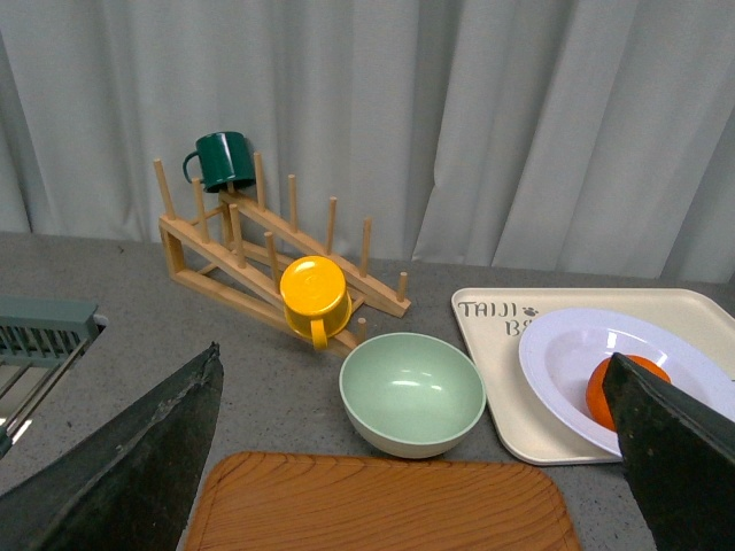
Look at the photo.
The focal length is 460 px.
Prompt: Quick one: depth of the surface at (407, 434)?
Response: 43.6 centimeters

Prompt: Quick one: depth of the surface at (303, 312)?
Response: 45.6 centimeters

Prompt: Quick one: depth of the surface at (517, 535)?
Response: 35.7 centimeters

